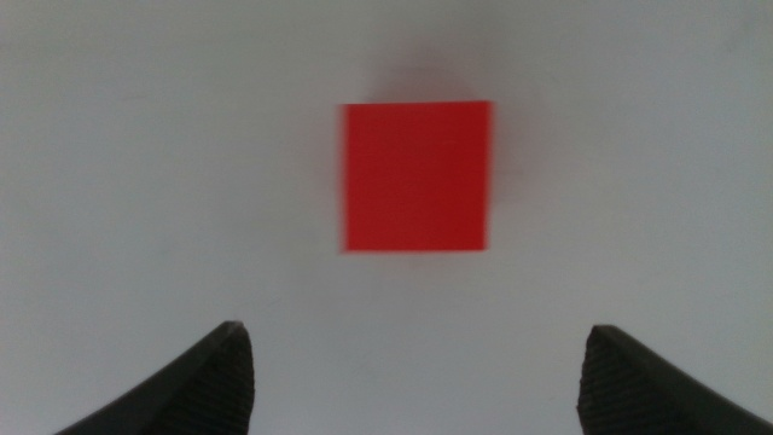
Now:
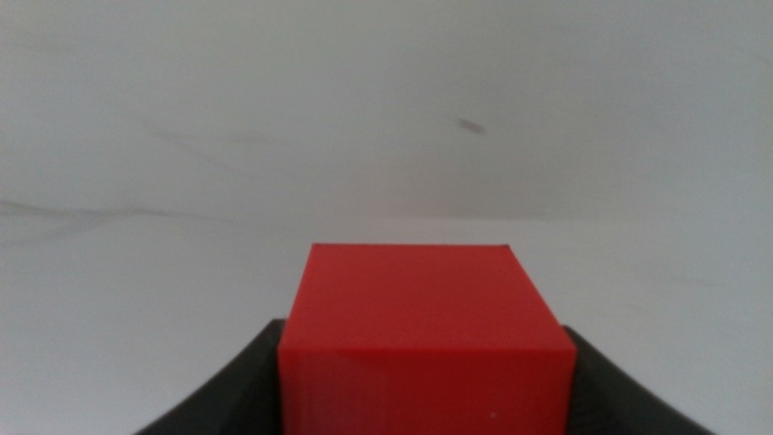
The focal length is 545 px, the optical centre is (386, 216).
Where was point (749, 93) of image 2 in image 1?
out of view
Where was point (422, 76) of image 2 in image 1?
out of view
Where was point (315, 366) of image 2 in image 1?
moved
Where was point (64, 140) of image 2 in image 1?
out of view
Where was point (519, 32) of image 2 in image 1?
out of view
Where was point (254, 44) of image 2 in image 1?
out of view
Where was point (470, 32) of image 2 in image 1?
out of view
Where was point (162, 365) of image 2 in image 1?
out of view
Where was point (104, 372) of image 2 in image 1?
out of view
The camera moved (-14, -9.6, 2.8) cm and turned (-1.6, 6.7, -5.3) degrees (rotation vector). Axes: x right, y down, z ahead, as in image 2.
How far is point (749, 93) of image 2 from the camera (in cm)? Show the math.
Same point in image 1: out of view, so can't triangulate
Depth ≈ 18.3 cm
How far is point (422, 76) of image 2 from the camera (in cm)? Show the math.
Same point in image 1: out of view, so can't triangulate
Depth ≈ 17.5 cm
